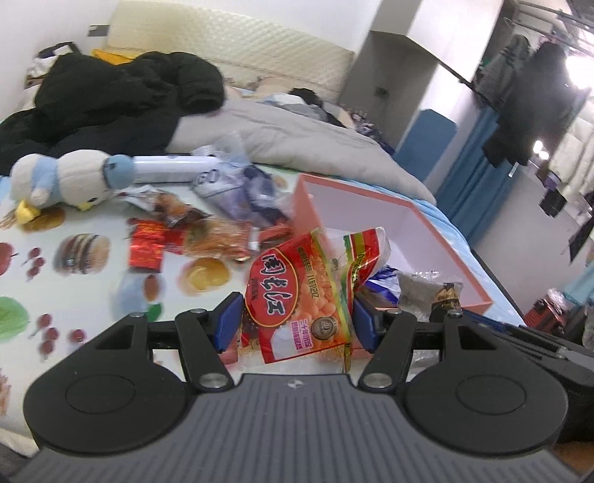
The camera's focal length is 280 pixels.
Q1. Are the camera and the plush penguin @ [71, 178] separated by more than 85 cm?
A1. no

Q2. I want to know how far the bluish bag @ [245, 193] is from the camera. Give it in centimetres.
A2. 50.9 cm

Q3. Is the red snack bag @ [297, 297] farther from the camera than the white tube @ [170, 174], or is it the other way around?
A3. the white tube

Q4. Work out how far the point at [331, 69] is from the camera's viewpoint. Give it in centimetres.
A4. 181.2 cm

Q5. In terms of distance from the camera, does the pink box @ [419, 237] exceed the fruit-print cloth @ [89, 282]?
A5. yes

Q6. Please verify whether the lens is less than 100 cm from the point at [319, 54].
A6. no

